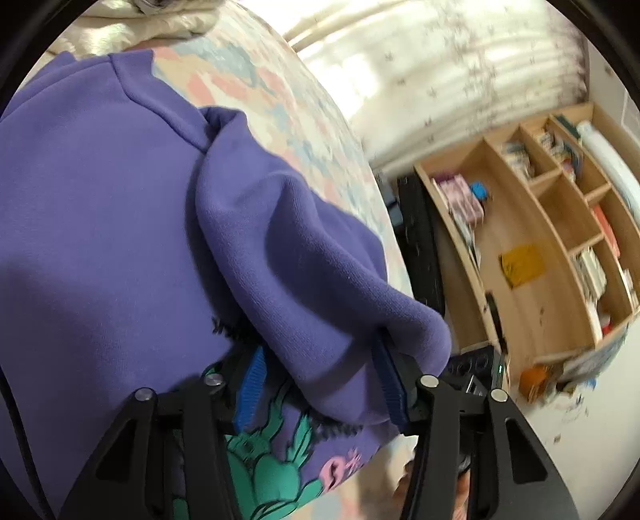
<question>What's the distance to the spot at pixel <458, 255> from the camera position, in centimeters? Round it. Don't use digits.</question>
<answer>one hundred centimetres</answer>
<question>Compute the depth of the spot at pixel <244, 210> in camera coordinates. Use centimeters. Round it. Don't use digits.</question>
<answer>twelve centimetres</answer>
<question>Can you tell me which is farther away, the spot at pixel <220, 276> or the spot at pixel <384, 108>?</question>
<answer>the spot at pixel <384, 108></answer>
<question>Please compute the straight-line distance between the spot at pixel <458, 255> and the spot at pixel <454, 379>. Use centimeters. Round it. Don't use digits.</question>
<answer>one hundred three centimetres</answer>
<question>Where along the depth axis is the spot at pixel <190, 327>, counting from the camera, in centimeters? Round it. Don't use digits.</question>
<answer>ten centimetres</answer>
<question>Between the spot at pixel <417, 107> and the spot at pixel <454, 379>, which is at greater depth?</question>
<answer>the spot at pixel <417, 107></answer>
